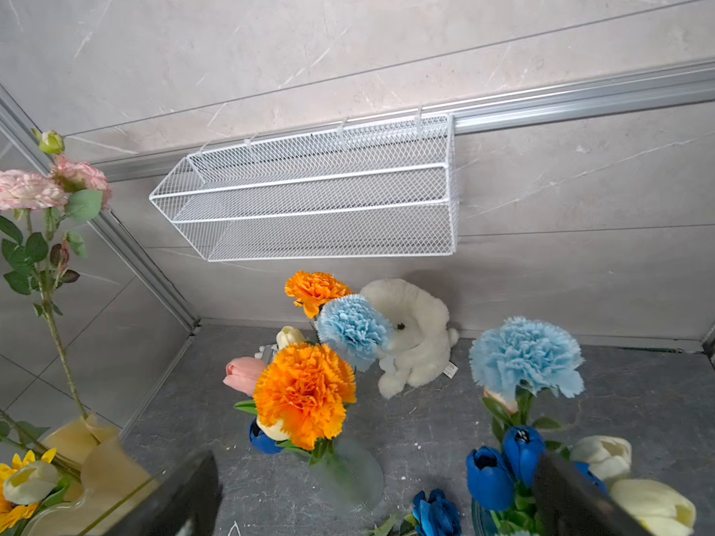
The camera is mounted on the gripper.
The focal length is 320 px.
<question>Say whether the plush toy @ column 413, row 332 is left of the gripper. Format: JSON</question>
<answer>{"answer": false}</answer>
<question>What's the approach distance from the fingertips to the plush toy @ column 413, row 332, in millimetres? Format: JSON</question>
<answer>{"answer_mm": 350}</answer>
